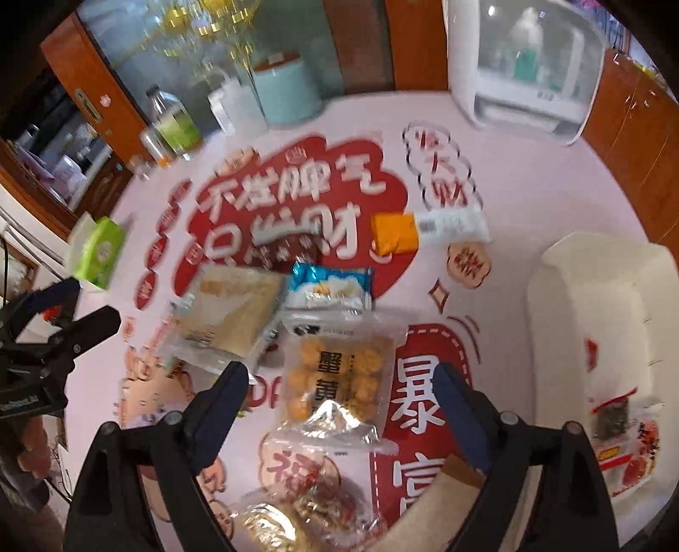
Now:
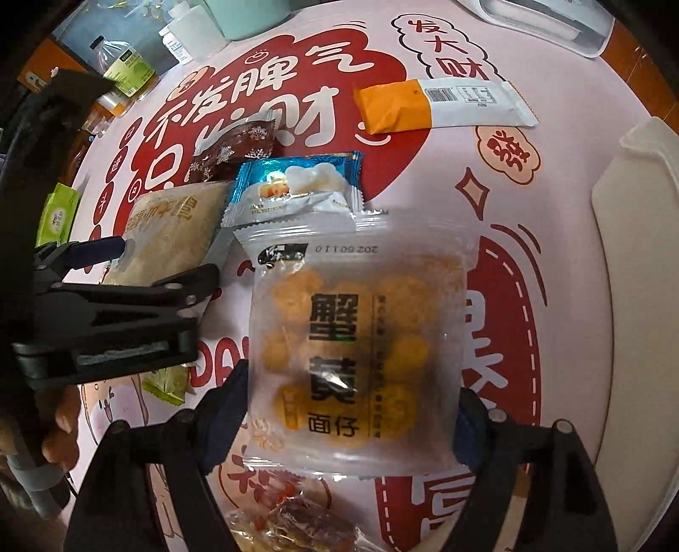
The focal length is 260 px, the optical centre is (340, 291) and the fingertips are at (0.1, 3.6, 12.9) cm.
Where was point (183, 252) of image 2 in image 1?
[256, 319]
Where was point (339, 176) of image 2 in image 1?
[359, 286]
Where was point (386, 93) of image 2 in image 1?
[391, 225]
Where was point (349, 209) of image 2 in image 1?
[362, 307]
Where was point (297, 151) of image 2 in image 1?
[332, 261]
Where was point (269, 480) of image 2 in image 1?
[299, 470]
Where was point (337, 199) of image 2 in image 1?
[357, 301]
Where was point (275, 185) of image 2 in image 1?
[322, 287]
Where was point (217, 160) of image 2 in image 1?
[276, 256]
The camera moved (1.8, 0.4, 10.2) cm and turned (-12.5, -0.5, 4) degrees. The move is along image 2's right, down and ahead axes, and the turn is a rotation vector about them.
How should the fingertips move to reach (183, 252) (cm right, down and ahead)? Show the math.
Same point in image 1: (256, 319)
Lens distortion: too large to triangulate
Depth by eye ≈ 12.9 cm
Right of the camera ≈ -9.0 cm
Down from the camera ≈ -2.3 cm
From the fingertips = (right, down, depth) − fingertips = (-9.0, -2.3, 12.9) − (0.1, 3.6, 12.9) = (-9.1, -5.9, 0.0) cm
Between the fingers? no
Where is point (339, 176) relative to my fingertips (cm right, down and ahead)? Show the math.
Same point in image 1: (359, 286)
Lens distortion: too large to triangulate
Depth by eye ≈ 12.4 cm
Right of the camera ≈ 0.0 cm
Down from the camera ≈ -5.9 cm
From the fingertips = (right, down, depth) − fingertips = (0.0, -5.9, 12.4) − (0.1, 3.6, 12.9) = (-0.1, -9.5, -0.5) cm
Between the fingers? no
